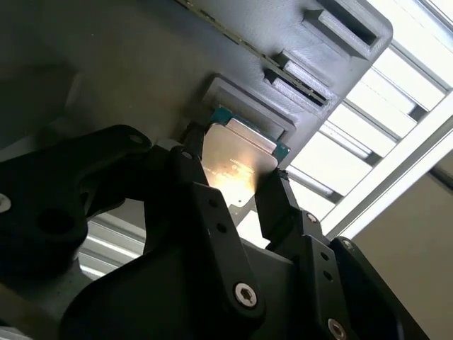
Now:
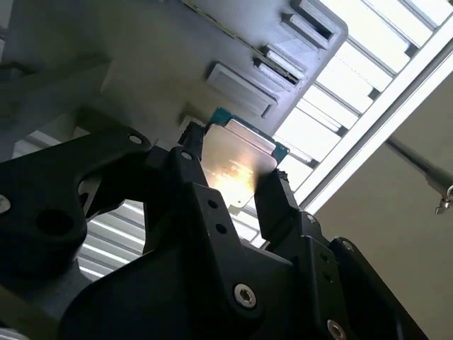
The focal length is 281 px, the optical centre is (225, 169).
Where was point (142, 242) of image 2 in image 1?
hidden
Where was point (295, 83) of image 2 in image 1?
[322, 104]
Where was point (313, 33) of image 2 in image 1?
[350, 36]
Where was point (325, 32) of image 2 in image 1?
[367, 35]
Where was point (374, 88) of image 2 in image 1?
[418, 106]
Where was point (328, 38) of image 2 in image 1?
[370, 44]
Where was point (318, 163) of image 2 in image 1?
[343, 197]
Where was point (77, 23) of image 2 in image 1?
[28, 23]
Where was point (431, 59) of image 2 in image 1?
out of view
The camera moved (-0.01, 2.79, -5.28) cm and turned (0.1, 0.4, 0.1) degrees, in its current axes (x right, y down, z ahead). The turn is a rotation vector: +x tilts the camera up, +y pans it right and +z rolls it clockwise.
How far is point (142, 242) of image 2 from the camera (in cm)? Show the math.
Match in image 1: hidden, so can't triangulate
Depth ≈ 31.9 cm
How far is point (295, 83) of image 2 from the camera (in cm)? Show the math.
Match in image 1: (322, 104)
Lens distortion: small
With the camera's turn undone = (322, 104) rotated by (-0.1, -0.4, -0.1) degrees = (320, 105)
Shift in x = 320 − 295 = 25 px
Pixels from centre = 320 − 225 = 95 px
Depth = (focal length × move right − pixels from centre × move ahead) / shift = (281 × (-0.01) − 95 × (-5.28)) / 25 = (-2.81 − (-501.6)) / 25 = 498.79 / 25 = 20.0 cm
